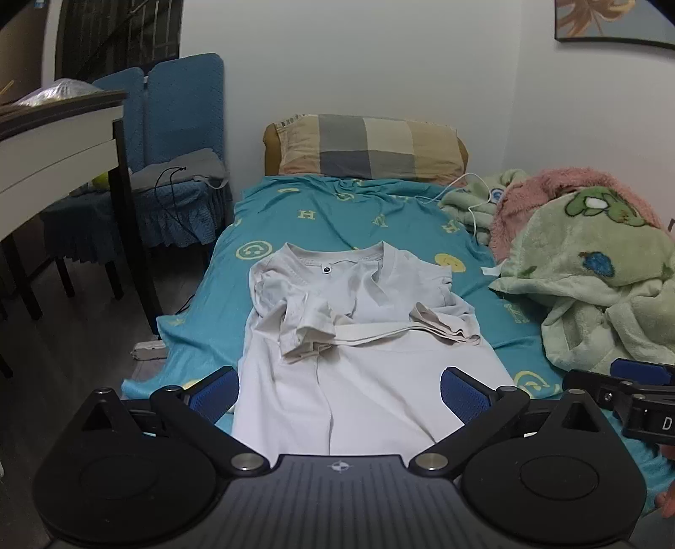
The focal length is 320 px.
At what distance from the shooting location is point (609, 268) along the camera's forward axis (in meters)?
0.350

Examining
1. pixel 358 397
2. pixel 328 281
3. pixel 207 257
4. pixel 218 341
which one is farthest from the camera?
pixel 207 257

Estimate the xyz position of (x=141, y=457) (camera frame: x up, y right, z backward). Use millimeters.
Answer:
(-36, -44, -52)

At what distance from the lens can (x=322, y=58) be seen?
1.026m

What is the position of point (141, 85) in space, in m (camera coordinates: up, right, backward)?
(0.904, -0.862, -0.930)

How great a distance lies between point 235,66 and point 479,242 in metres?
1.187

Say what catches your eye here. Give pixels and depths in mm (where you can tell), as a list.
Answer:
- shirt [363,380]: 322 mm
- blue-green sheet [320,219]: 725 mm
- white cable [488,201]
- pink blanket [552,185]: 563 mm
- white desk [55,143]
- checked pillow [367,145]: 1010 mm

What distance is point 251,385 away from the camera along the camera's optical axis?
0.923 feet

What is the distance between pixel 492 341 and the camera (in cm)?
41.8

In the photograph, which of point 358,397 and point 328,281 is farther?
point 328,281

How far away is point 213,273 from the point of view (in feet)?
1.807

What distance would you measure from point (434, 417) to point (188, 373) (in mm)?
281

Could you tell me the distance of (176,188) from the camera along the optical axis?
35.45 inches

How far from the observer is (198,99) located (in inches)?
41.37

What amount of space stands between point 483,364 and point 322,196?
67.5 centimetres

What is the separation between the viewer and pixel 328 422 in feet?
0.803

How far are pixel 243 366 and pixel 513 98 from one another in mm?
1578

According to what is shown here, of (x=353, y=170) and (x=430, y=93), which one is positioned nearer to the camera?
(x=353, y=170)
